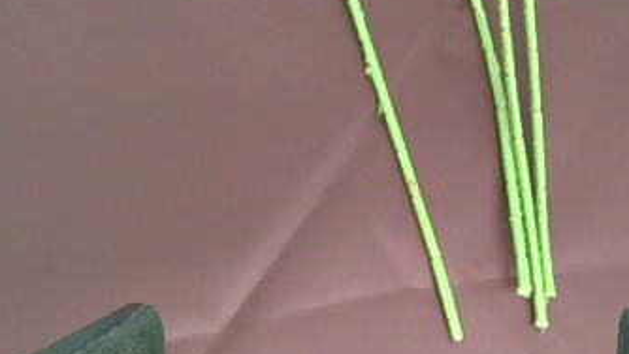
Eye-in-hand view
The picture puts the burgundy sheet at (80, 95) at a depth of 31.1 centimetres.
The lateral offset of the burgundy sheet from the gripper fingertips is 13.1 centimetres left.
